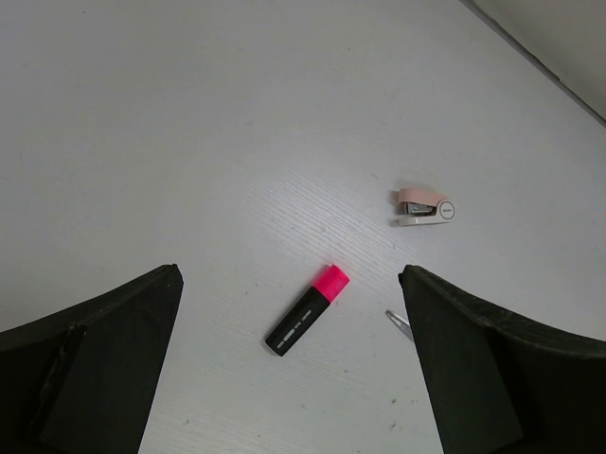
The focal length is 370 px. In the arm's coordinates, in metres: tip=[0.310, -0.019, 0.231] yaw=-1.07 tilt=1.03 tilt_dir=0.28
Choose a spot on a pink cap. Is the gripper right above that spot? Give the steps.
Pink cap: pixel (333, 279)
Spot straight below the gripper: (222, 271)
Gap right in the picture: about 0.110 m
Gap up in the picture: about -0.009 m
Picture right, in the arm's axes = (cos(yaw), sin(yaw)) = (cos(-1.07), sin(-1.07)) = (0.480, -0.877)
Picture up, in the arm's axes = (-sin(yaw), cos(yaw)) = (0.877, 0.480)
Move = gap right * picture right + gap up * picture up = 0.110 * (0.480, -0.877) + (-0.009) * (0.877, 0.480) = (0.045, -0.101) m
Goal = tip + move = (0.310, -0.019) + (0.045, -0.101) = (0.355, -0.120) m
Distance to move = sqrt(0.045^2 + (-0.101)^2) = 0.111 m
Lined up (within 0.02 m)? 0.111 >= 0.02, so no
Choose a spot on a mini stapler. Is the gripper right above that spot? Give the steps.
Mini stapler: pixel (426, 207)
Spot straight below the gripper: (222, 271)
Gap right in the picture: about 0.221 m
Gap up in the picture: about 0.069 m
Picture right, in the arm's axes = (cos(yaw), sin(yaw)) = (cos(-1.07), sin(-1.07)) = (0.480, -0.877)
Picture up, in the arm's axes = (-sin(yaw), cos(yaw)) = (0.877, 0.480)
Move = gap right * picture right + gap up * picture up = 0.221 * (0.480, -0.877) + 0.069 * (0.877, 0.480) = (0.167, -0.161) m
Goal = tip + move = (0.310, -0.019) + (0.167, -0.161) = (0.477, -0.180) m
Distance to move = sqrt(0.167^2 + (-0.161)^2) = 0.232 m
Lined up (within 0.02 m)? 0.232 >= 0.02, so no
